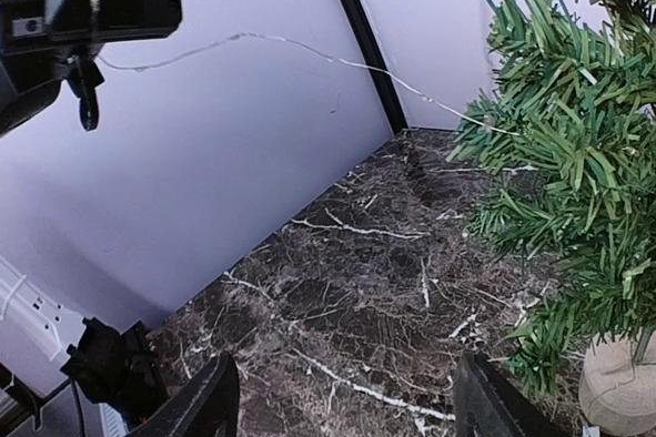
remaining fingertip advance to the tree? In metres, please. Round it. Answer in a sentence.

The fingertips would draw level with the tree after a forward move of 0.05 m.

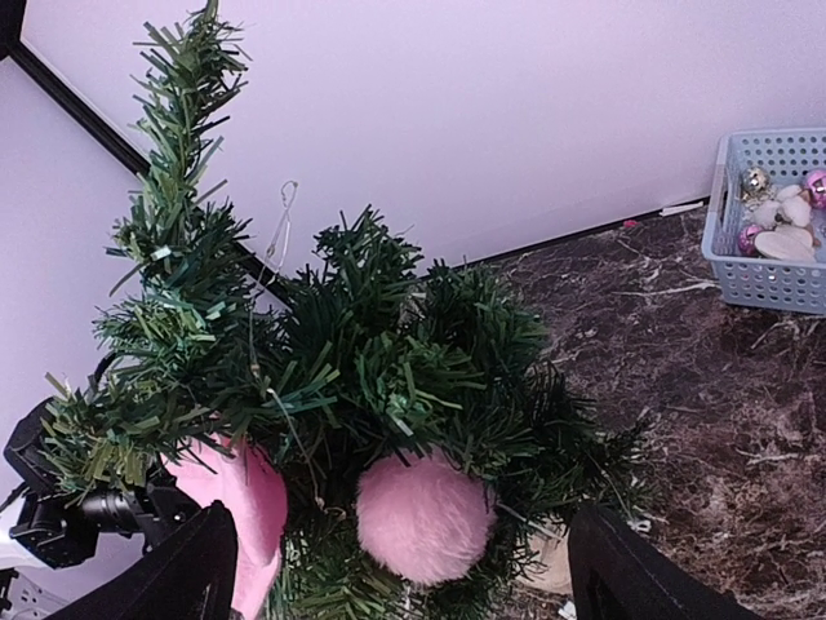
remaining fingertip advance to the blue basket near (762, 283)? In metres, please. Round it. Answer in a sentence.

The fingertips would draw level with the blue basket after a forward move of 0.24 m.

